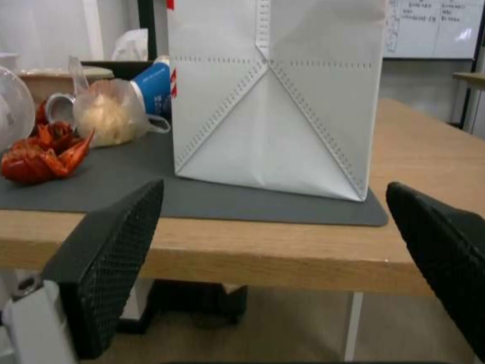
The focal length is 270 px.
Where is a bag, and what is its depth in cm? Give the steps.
Position in the image: (276, 52)
Endpoints: (171, 87), (377, 87)
Size in the image = 377 − 171 = 206 px
True size ≈ 18.3 cm
Distance = focal length × true size / size in the image = 270 × 18.3 / 206 = 24.0 cm
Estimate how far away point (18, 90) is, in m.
0.346
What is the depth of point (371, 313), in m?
1.159
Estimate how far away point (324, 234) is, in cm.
19.2
